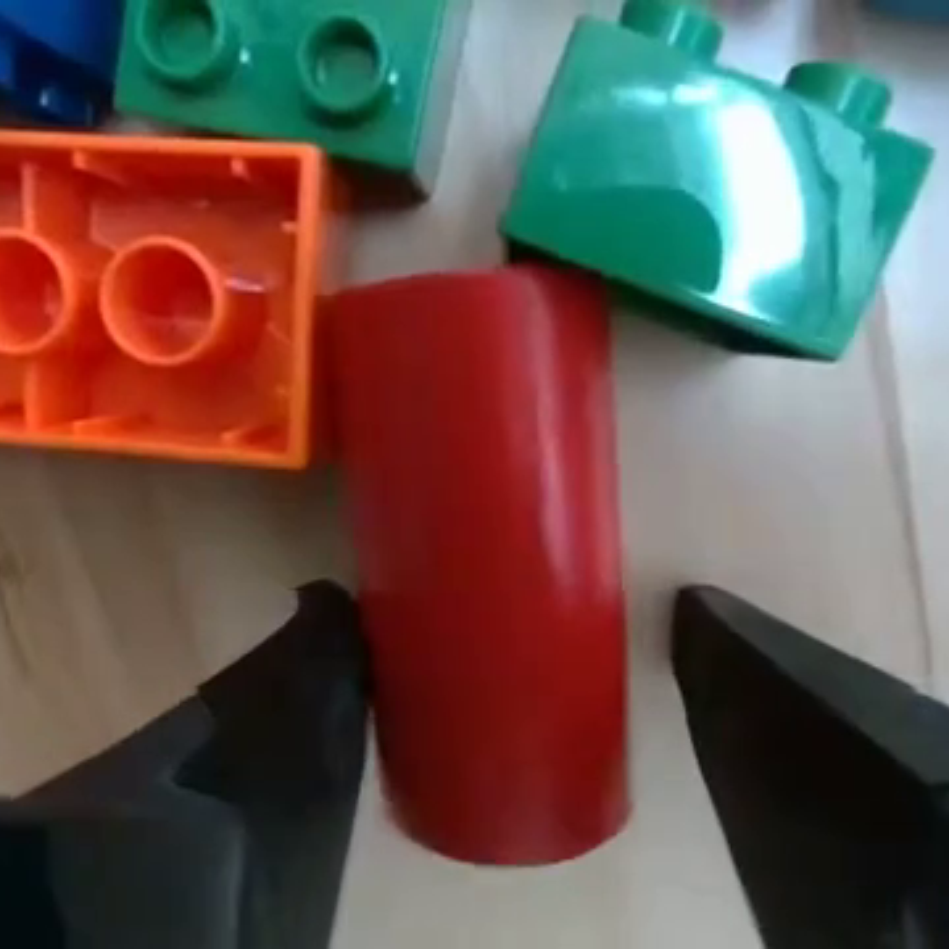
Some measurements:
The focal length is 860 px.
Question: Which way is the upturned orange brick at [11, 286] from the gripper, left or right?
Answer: left

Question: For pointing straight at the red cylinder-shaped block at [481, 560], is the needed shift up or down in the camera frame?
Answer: up

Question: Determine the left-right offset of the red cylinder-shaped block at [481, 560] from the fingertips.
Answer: left: 7 millimetres

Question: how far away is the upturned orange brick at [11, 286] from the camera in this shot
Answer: about 90 millimetres

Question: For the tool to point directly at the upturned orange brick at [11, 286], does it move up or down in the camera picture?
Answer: up

